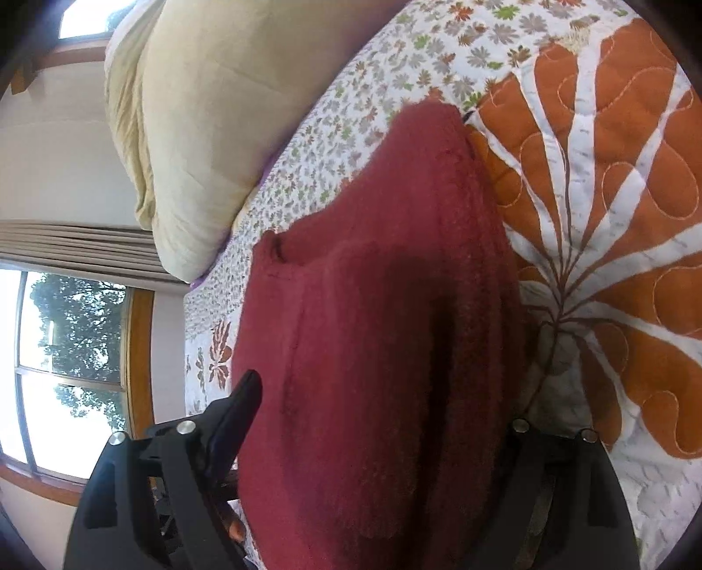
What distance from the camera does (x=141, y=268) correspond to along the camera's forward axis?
109.2 cm

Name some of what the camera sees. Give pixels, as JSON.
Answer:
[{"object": "quilt", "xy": [614, 197]}, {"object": "window", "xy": [66, 351]}, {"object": "red garment", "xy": [373, 329]}]

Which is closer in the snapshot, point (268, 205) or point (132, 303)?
point (268, 205)

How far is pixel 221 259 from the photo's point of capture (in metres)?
0.578

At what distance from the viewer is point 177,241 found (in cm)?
56.8

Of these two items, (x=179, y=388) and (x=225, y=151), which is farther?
(x=179, y=388)

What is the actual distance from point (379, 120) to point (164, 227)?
25.24 inches

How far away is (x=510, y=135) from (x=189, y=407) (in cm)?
100.2

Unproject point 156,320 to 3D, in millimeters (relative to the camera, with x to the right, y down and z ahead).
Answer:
(-1089, 122, 1218)

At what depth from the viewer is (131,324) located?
1130 millimetres

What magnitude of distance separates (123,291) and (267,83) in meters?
1.513

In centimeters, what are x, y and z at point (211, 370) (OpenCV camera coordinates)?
(-31.7, 16.3, 53.8)

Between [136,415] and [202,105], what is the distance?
159.7 centimetres

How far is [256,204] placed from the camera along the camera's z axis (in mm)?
373

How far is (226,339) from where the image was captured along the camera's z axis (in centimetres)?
45.7

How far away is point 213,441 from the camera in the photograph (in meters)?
0.066

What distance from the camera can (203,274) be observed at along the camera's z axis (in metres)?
0.719

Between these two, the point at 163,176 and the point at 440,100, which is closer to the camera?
the point at 440,100
